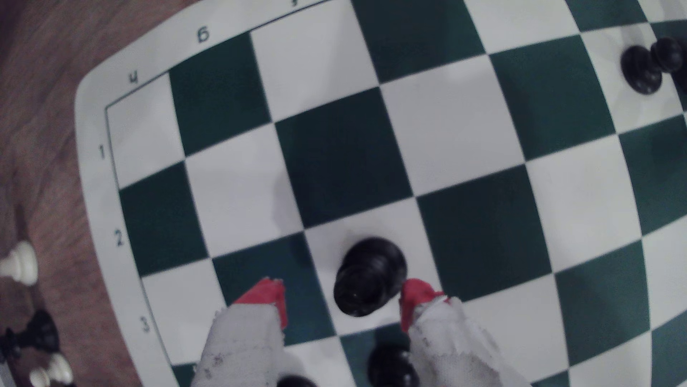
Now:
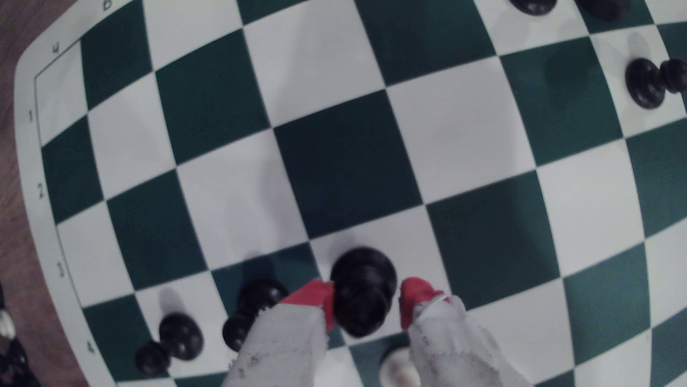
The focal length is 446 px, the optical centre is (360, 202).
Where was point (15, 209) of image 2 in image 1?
[82, 252]
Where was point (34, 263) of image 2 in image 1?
[107, 311]
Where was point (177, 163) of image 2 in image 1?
[306, 226]
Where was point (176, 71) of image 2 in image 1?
[302, 125]
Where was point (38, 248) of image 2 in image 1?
[114, 297]
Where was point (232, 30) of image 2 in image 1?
[367, 87]
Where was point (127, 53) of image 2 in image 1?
[236, 98]
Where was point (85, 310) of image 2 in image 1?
[176, 365]
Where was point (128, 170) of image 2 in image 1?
[242, 227]
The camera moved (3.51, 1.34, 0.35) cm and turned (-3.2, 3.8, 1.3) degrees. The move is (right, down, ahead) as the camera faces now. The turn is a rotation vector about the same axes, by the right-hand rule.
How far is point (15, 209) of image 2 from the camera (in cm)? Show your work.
Match in image 1: (82, 252)
Lens distortion: too large to triangulate
Depth ~ 15.1 cm
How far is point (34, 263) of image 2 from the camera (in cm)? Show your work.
Match in image 1: (107, 311)
Lens distortion: too large to triangulate
Depth ~ 15.2 cm
